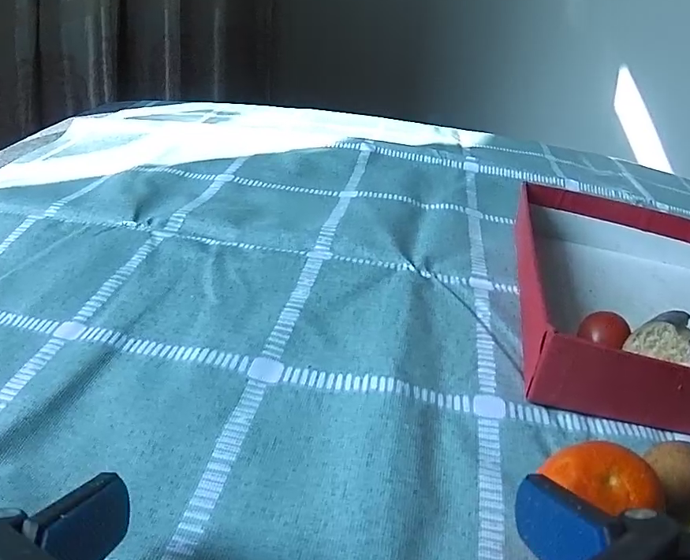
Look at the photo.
How far does the camera sit from the spot at pixel (354, 94)? I need it in metres. Return JSON. -> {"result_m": 1.241}
How far does the camera sit from the spot at pixel (359, 48)? I need it in metres. Return JSON. -> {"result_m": 1.195}
How far does the camera sit from the spot at pixel (344, 480)? I need it in metres. Return JSON. -> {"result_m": 0.179}
How far does the camera sit from the spot at pixel (534, 484)? I need it in metres. Return JSON. -> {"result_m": 0.125}
How far does the camera sit from the spot at pixel (584, 156)? I need it in metres. Return JSON. -> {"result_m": 0.609}
How far does the camera sit from the spot at pixel (16, 319)? I need it in metres. Return JSON. -> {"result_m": 0.239}
